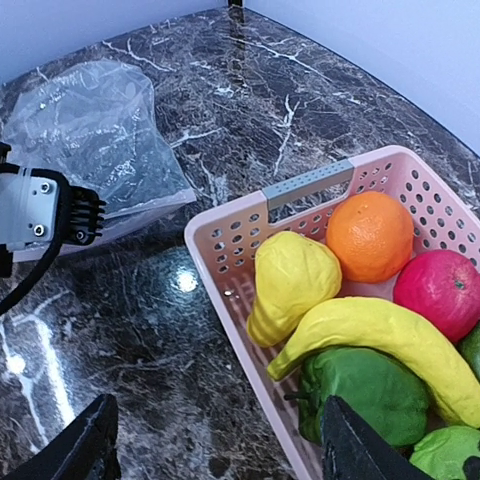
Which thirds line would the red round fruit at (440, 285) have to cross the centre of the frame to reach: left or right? left
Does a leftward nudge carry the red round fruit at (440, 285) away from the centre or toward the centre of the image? toward the centre
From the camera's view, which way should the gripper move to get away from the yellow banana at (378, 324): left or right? left
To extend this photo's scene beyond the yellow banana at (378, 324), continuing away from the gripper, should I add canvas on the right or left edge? right
